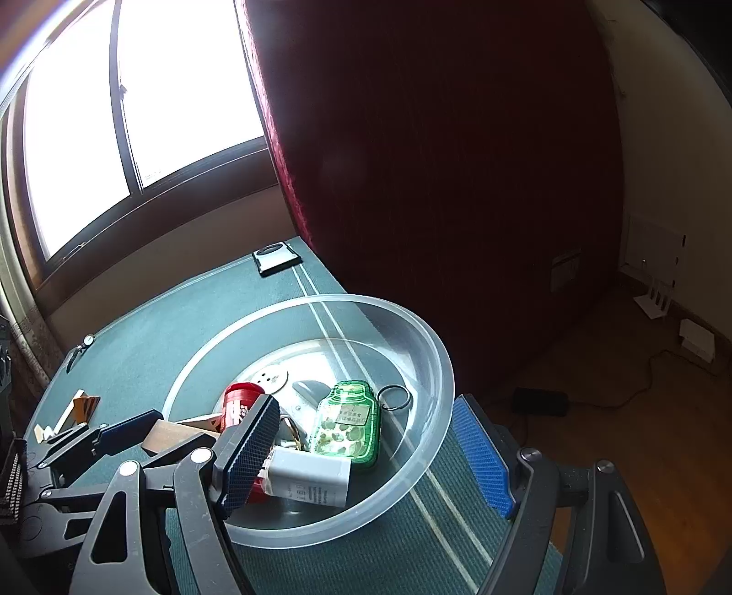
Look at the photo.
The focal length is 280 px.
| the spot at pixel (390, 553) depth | 4.4 inches |
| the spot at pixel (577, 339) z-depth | 39.7 inches |
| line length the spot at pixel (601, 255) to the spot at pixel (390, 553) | 60.0 inches |
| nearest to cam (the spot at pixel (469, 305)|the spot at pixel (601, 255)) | The spot at pixel (469, 305) |
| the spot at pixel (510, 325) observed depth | 34.1 inches |
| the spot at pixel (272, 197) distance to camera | 27.2 inches |
